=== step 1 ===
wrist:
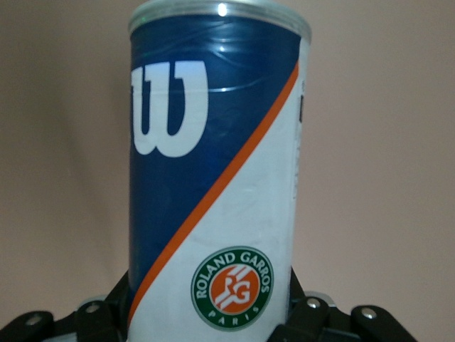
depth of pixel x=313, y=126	0.270 metres
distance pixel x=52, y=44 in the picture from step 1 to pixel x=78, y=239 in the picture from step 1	0.199 metres
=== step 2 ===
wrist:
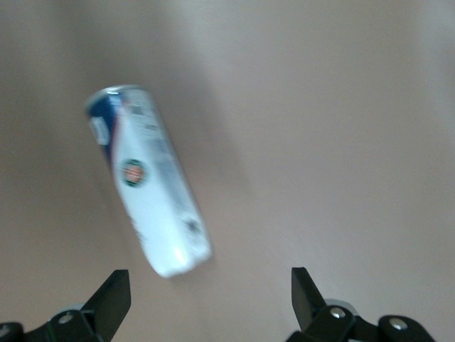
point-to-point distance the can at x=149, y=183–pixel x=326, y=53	0.276 metres
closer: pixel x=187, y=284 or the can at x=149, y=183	The can at x=149, y=183
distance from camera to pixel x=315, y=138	0.356 metres
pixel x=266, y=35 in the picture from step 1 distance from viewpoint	0.088 metres
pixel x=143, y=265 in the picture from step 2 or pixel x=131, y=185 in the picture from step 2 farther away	Pixel x=143, y=265 in the picture from step 2
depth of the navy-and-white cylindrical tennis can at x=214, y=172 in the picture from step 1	0.091 metres
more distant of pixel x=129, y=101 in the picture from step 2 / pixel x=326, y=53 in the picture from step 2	Pixel x=326, y=53 in the picture from step 2
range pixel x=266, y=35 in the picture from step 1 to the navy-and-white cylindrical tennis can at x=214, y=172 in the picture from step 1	0.047 metres
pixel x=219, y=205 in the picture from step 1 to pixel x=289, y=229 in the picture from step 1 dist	0.034 metres
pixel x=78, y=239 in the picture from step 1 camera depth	0.277 metres
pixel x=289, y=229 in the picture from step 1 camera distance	0.109 metres
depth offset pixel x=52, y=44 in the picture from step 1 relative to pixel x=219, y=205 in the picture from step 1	0.184 metres
